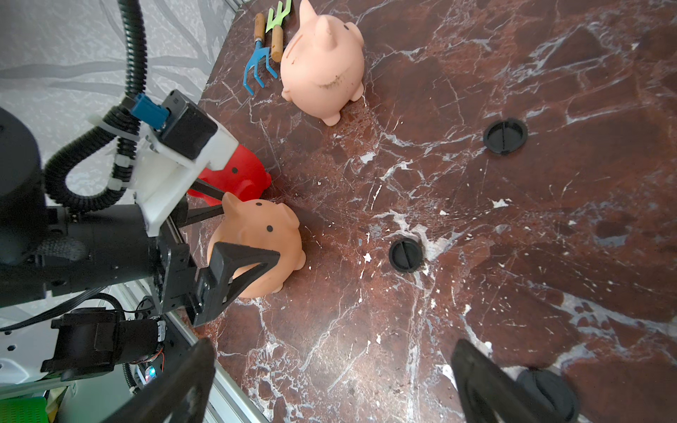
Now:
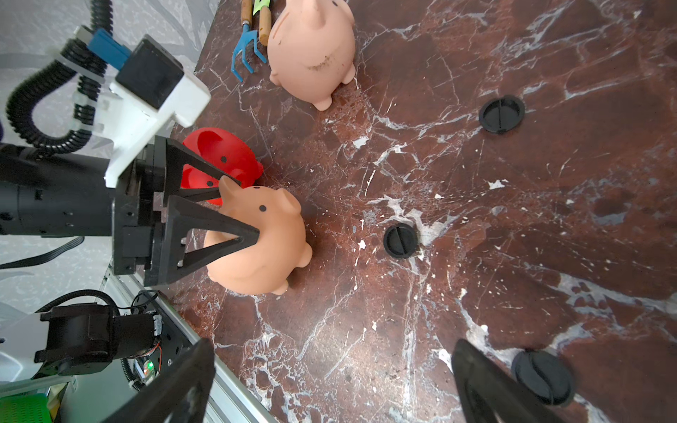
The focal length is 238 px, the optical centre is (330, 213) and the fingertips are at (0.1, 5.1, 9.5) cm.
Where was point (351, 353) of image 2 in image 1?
[354, 366]
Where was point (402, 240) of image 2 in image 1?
[407, 254]
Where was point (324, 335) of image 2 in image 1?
[328, 347]
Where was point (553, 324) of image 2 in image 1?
[557, 343]
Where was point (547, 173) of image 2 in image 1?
[550, 194]
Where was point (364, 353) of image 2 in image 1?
[368, 366]
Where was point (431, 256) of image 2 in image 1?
[435, 271]
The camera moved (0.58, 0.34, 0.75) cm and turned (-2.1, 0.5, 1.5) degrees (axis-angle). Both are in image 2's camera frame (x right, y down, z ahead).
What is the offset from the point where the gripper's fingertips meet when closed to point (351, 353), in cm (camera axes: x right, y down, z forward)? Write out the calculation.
In image 1: (354, 366)
Lens distortion: small
Without the rotation = (354, 366) rotated by (2.1, -0.5, -1.5) degrees = (355, 353)
Parallax in x = 355 - 351 = 4 px, too small to triangulate
Estimated depth ≈ 25.8 cm
Right of the camera ≈ 2.2 cm
Down from the camera ≈ 14.2 cm
From the fingertips = (right, down, depth) - fingertips = (2.2, 14.2, 25.8) - (0.1, 5.1, 9.5) = (2.1, 9.1, 16.3) cm
Would the fingertips close on that exact spot? no
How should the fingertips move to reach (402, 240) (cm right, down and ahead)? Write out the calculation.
In image 1: (407, 254)
Lens distortion: small
Without the rotation = (407, 254) rotated by (2.1, -0.5, -1.5) degrees = (405, 243)
Parallax in x = 405 - 402 = 3 px, too small to triangulate
Estimated depth ≈ 25.5 cm
Right of the camera ≈ 7.7 cm
Down from the camera ≈ 2.7 cm
From the fingertips = (right, down, depth) - fingertips = (7.7, 2.7, 25.5) - (0.1, 5.1, 9.5) = (7.6, -2.4, 16.0) cm
Would the fingertips close on that exact spot? no
